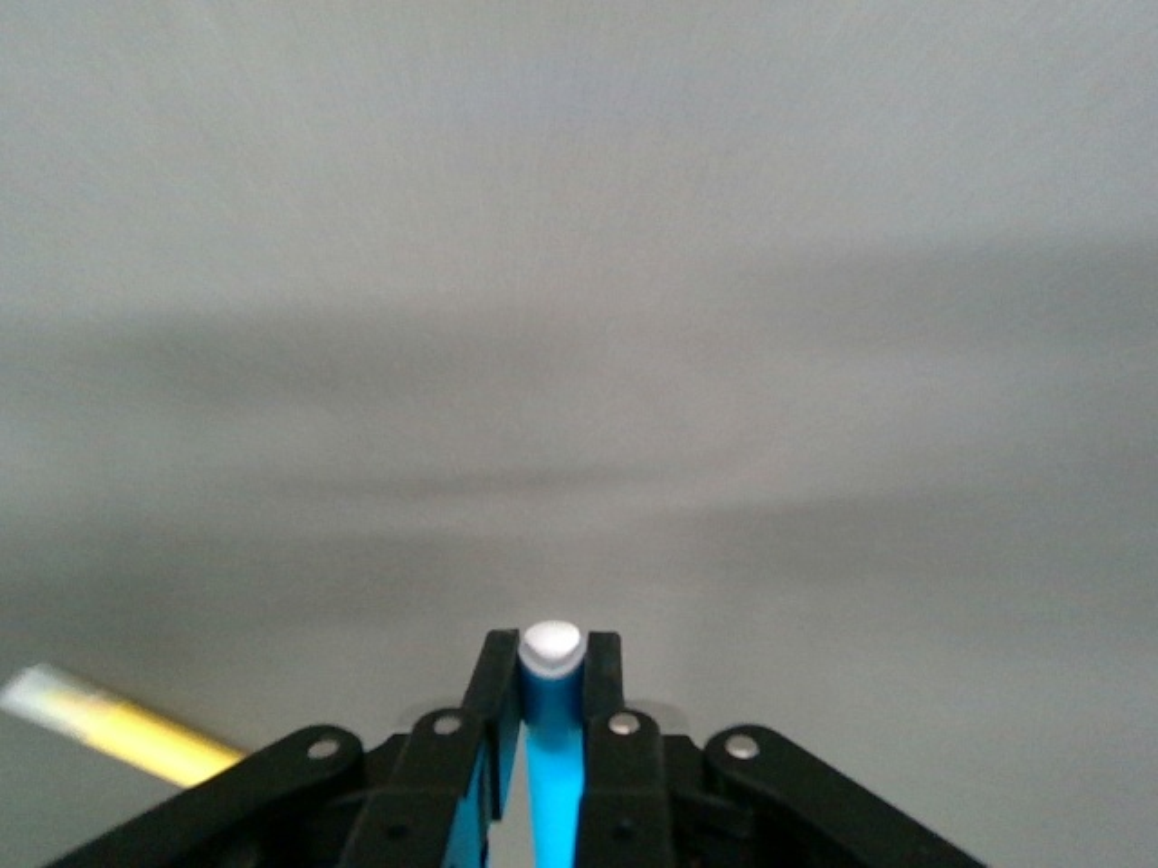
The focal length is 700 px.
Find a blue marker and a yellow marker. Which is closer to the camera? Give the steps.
Blue marker: at (552, 742), depth ~ 15.1 cm
Yellow marker: at (107, 722), depth ~ 27.0 cm
Depths: 15.1 < 27.0
Closer to the camera: blue marker
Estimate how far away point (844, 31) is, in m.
0.192
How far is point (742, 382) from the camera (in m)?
0.230
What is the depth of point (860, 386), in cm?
23.1
